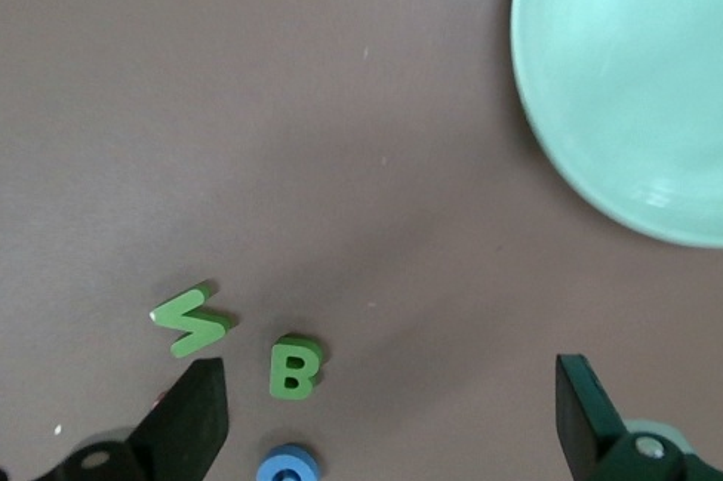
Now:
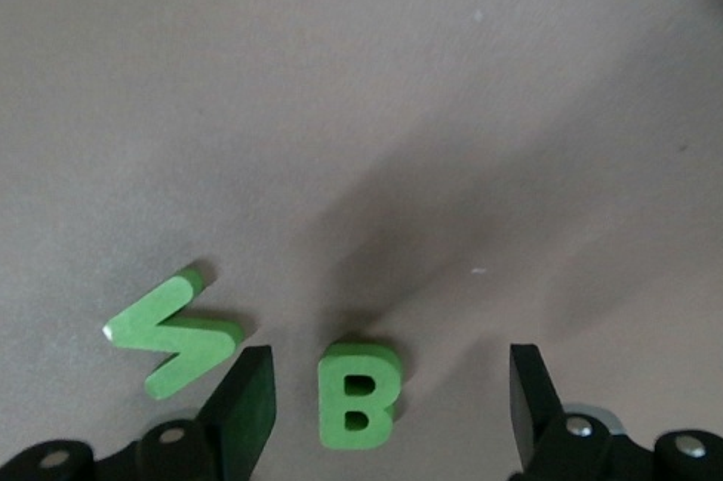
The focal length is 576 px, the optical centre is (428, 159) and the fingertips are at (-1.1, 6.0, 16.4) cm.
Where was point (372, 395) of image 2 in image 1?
[302, 369]
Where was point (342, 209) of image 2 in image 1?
[296, 261]
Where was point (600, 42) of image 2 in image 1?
[451, 183]
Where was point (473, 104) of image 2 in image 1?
[377, 209]
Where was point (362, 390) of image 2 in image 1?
[296, 366]
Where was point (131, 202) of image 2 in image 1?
[173, 242]
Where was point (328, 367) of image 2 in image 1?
[277, 350]
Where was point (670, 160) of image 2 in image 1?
[491, 254]
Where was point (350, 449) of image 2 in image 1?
[286, 399]
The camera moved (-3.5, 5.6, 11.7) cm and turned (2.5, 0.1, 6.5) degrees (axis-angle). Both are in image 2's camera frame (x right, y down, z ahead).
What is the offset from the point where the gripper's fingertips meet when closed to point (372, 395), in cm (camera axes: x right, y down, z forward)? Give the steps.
In image 1: (302, 369)
Lens distortion: small
Without the rotation = (302, 369) rotated by (-2.5, -0.1, -6.5) degrees = (325, 411)
Parallax in x = 325 - 372 = -47 px
Pixels from centre = 325 - 428 = -103 px
Depth = (focal length * move right - pixels from centre * move ahead) / parallax = (576 * (-3.5) - (-103) * 11.7) / (-47) = (-2016 - (-1205.1)) / (-47) = -810.9 / (-47) = 17.3 cm
Right of the camera = (x - centre x) * depth / focal length = (372 - 428) * 17.3 / 576 = -1.7 cm
Down from the camera = (y - centre y) * depth / focal length = (395 - 159) * 17.3 / 576 = 7.1 cm
From the fingertips = (right, down, depth) - fingertips = (-1.7, 7.1, 17.3) - (-1.1, 6.0, 16.4) = (-0.6, 1.1, 0.9) cm
Between the fingers? maybe
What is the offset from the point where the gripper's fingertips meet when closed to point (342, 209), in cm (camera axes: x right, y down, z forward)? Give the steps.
In image 1: (296, 261)
Lens distortion: small
Without the rotation = (296, 261) rotated by (-2.5, -0.1, -6.5) degrees = (308, 302)
Parallax in y = 302 - 209 = 93 px
Pixels from centre = 302 - 159 = 143 px
Depth = (focal length * move down - pixels from centre * move ahead) / parallax = (576 * 5.6 - 143 * 11.7) / 93 = (3225.6 - 1673.1) / 93 = 1552.5 / 93 = 16.7 cm
Right of the camera = (x - centre x) * depth / focal length = (342 - 428) * 16.7 / 576 = -2.5 cm
Down from the camera = (y - centre y) * depth / focal length = (209 - 159) * 16.7 / 576 = 1.4 cm
From the fingertips = (right, down, depth) - fingertips = (-2.5, 1.4, 16.7) - (-1.1, 6.0, 16.4) = (-1.4, -4.6, 0.3) cm
Between the fingers? no
